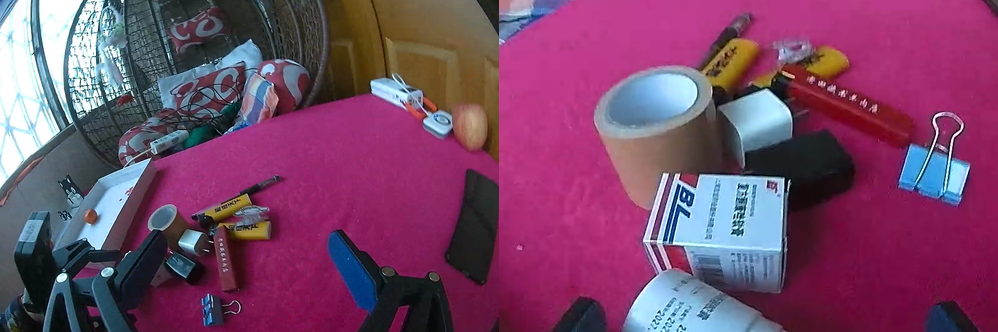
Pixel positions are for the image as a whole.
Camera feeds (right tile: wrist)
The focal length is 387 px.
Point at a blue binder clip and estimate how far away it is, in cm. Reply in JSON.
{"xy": [936, 172], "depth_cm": 17.1}
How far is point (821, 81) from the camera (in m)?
0.20
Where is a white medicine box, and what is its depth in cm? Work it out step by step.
Location: (723, 238)
Edges: (645, 229), (787, 235)
Apparent size = sqrt((787 - 645)**2 + (235 - 229)**2) = 142 px
True size ~ 4.9 cm
Depth = focal length * true size / apparent size = 387 * 4.9 / 142 = 13.4 cm
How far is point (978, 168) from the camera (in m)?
0.19
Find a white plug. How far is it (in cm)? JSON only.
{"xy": [758, 119], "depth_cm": 17.6}
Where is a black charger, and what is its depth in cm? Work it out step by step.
Location: (811, 166)
Edges: (789, 139), (813, 206)
Apparent size = sqrt((813 - 789)**2 + (206 - 139)**2) = 71 px
True size ~ 3.2 cm
Depth = focal length * true size / apparent size = 387 * 3.2 / 71 = 17.4 cm
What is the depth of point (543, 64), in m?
0.27
